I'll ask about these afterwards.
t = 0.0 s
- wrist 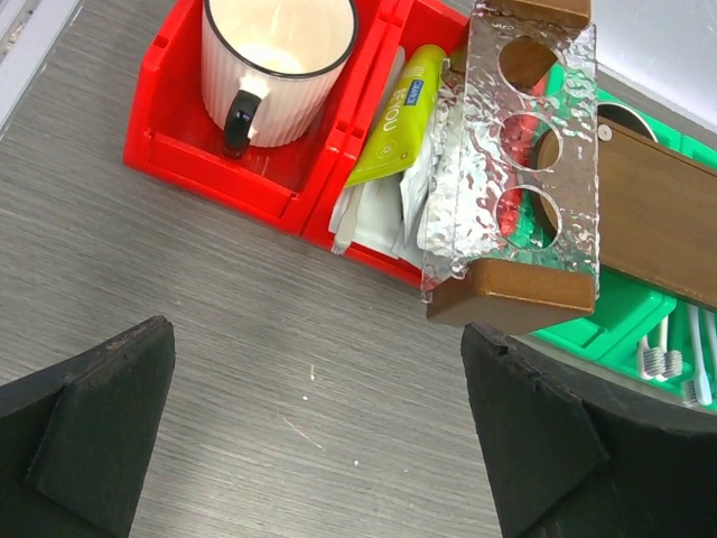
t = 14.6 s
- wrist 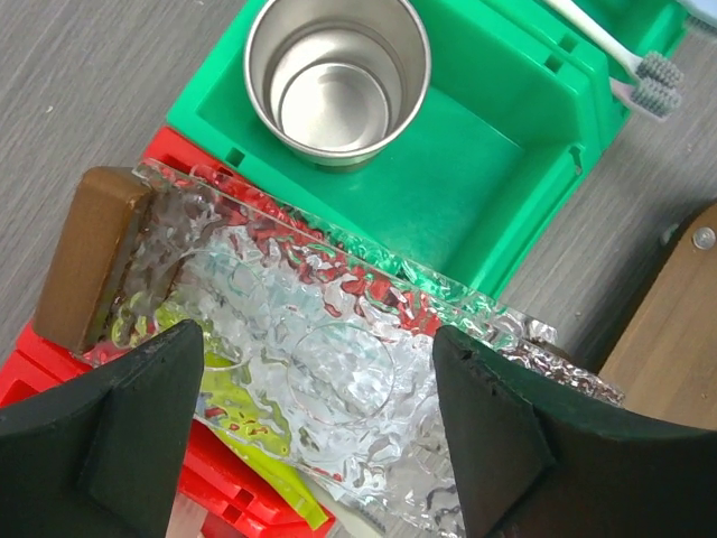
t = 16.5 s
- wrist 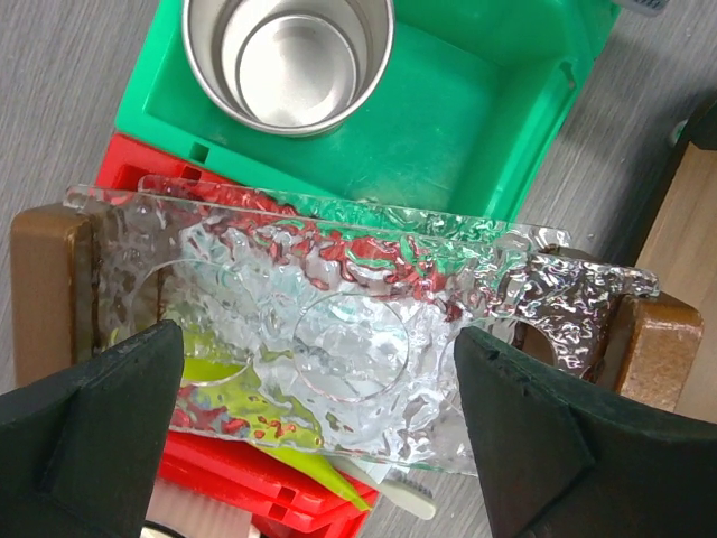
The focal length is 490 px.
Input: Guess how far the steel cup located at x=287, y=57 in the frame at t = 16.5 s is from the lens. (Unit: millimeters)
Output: 252
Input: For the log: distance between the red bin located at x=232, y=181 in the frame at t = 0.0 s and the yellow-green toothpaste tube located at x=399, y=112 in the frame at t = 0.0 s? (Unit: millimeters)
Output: 111
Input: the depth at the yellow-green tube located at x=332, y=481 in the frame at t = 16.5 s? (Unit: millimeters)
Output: 210
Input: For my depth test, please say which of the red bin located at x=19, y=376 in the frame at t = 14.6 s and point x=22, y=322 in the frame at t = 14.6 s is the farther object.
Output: point x=22, y=322 in the frame at t = 14.6 s
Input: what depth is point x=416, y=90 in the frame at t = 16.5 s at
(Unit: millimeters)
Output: 262
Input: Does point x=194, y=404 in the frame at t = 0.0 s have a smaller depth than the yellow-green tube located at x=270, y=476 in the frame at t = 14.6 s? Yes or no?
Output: no
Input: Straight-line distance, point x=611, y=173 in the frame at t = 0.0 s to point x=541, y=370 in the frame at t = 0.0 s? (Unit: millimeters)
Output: 271
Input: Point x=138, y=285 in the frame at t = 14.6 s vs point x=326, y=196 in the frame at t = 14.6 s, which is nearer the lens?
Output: point x=138, y=285 in the frame at t = 14.6 s
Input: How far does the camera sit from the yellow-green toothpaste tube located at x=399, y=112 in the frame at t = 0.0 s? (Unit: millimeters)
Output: 298
